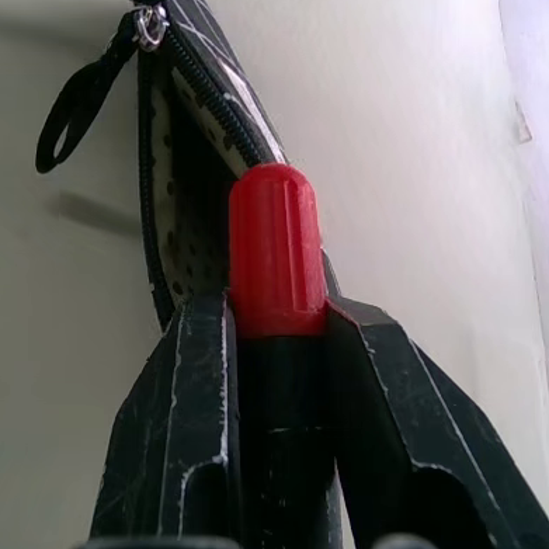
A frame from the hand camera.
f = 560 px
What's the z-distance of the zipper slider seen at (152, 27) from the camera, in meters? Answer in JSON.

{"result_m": 0.125}

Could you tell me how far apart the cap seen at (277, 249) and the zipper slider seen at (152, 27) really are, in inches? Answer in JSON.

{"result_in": 2.6}

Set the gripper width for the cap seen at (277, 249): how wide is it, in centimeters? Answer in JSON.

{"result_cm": 1.6}

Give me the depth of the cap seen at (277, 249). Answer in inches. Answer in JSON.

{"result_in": 3.7}

